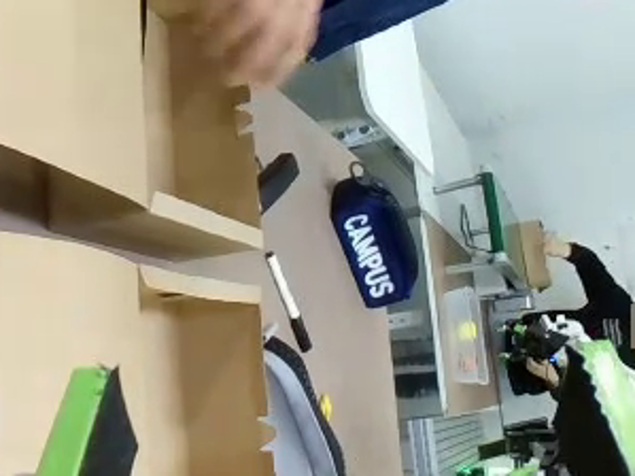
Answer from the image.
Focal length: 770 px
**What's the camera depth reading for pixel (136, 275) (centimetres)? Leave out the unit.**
46.6

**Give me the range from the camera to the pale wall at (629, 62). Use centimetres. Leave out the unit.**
341.2

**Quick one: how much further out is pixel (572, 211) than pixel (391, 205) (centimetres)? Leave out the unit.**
241.7

